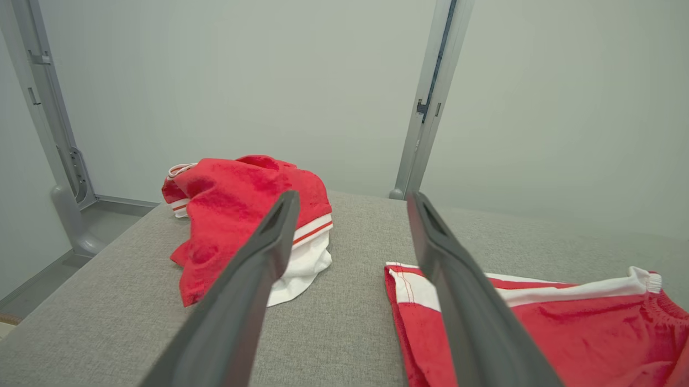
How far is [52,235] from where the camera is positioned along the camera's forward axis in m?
0.59

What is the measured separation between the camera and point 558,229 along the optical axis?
46.9cm

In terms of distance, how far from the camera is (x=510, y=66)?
2.058ft

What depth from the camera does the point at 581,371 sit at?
22.2 cm

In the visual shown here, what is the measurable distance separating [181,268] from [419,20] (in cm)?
66.5

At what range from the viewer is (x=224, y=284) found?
0.07 metres

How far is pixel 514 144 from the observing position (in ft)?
2.34

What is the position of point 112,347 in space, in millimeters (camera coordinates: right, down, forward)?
(-192, 128, 217)

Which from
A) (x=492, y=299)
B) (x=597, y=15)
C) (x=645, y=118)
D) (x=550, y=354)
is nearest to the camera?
(x=492, y=299)

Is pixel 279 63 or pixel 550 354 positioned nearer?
pixel 550 354

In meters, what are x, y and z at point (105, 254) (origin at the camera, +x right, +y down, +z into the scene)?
(-0.290, 0.075, 0.319)

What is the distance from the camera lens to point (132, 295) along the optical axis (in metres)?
0.26

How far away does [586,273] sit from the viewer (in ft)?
1.16

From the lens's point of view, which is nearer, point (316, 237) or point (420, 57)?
point (316, 237)

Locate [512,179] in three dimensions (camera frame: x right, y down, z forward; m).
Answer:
(0.478, -0.040, 0.760)

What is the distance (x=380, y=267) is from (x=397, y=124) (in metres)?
0.48

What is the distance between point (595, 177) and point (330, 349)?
90.2 cm

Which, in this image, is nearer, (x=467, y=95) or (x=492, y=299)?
(x=492, y=299)

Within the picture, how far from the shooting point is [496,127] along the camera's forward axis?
696 mm

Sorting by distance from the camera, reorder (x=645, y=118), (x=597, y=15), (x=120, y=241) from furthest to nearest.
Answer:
(x=645, y=118), (x=597, y=15), (x=120, y=241)

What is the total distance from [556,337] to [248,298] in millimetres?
301

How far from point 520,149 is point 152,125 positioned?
1030 millimetres

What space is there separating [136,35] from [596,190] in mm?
1320
